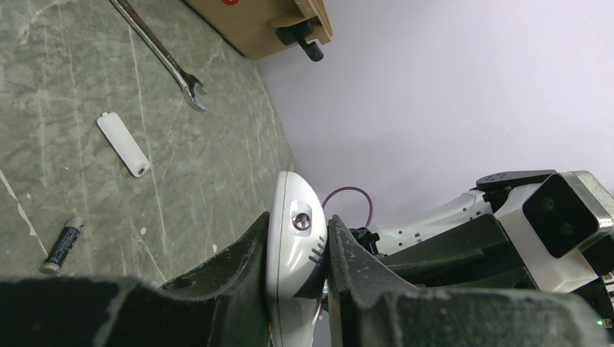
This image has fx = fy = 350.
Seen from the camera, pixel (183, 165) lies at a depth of 40 cm.
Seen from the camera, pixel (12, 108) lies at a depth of 24 cm.
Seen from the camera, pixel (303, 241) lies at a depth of 11 cm.
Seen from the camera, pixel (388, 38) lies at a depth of 73 cm.
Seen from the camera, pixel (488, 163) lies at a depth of 75 cm.
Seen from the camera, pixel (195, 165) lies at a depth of 42 cm.
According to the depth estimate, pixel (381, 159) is 79 cm from the camera.
